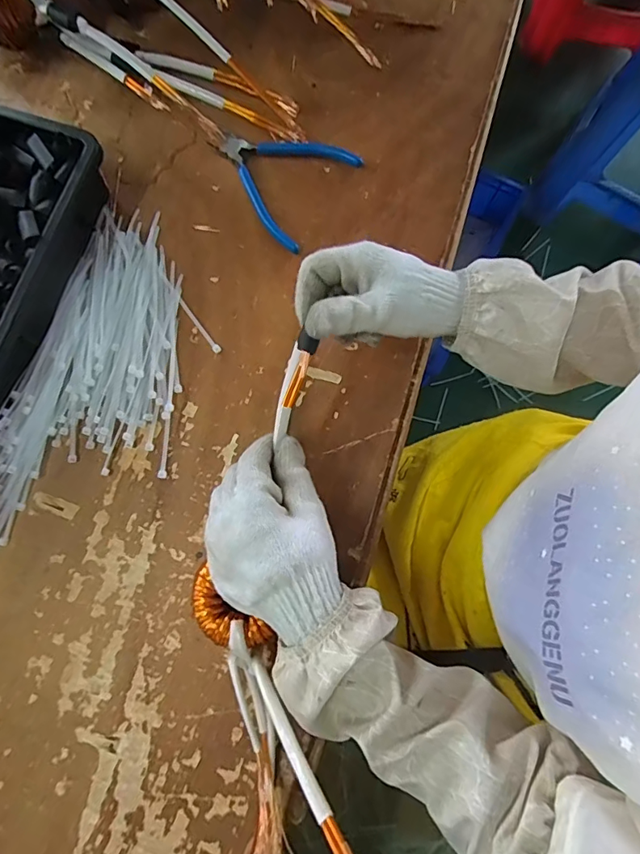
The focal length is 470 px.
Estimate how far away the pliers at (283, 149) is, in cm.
46.1
